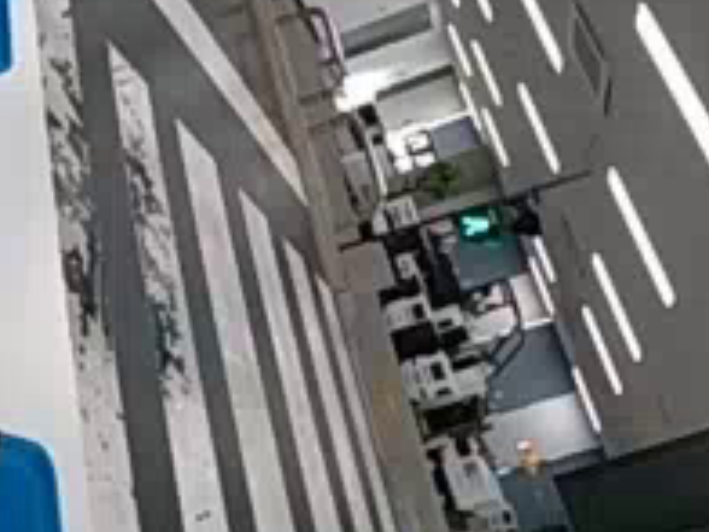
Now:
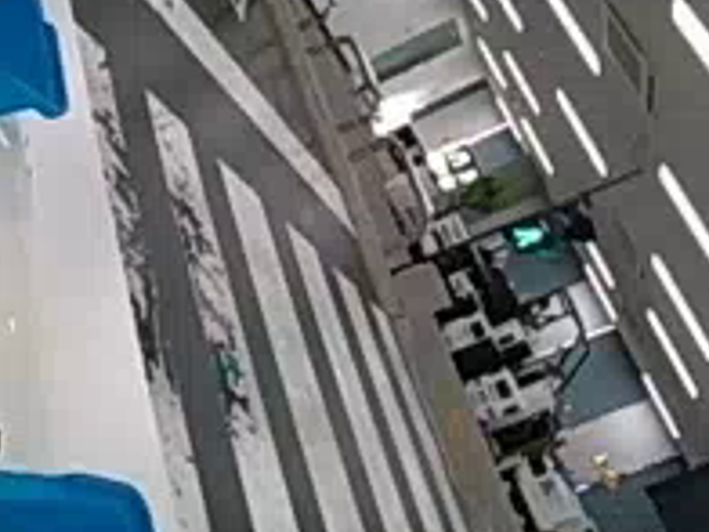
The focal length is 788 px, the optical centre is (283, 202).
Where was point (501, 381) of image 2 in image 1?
[436, 364]
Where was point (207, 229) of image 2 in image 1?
[158, 189]
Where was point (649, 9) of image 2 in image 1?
[615, 14]
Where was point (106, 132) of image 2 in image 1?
[63, 81]
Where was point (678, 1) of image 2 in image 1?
[643, 11]
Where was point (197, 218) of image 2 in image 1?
[149, 177]
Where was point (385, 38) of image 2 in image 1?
[356, 14]
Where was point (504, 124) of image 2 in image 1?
[465, 112]
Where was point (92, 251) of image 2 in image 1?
[26, 211]
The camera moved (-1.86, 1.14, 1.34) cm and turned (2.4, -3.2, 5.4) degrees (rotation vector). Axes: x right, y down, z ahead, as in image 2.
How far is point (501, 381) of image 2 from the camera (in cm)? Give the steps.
In image 1: (436, 364)
Lens distortion: small
Without the rotation = (436, 364) rotated by (-2.4, 3.2, -5.4) degrees = (500, 383)
Parallax in y = 383 - 381 = 2 px, too small to triangulate
Depth ~ 931.3 cm
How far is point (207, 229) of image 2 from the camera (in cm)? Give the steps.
In image 1: (158, 189)
Lens distortion: small
Without the rotation = (158, 189) rotated by (-2.4, 3.2, -5.4) degrees = (204, 232)
Parallax in x = 204 - 207 = -3 px, too small to triangulate
Depth ~ 350.2 cm
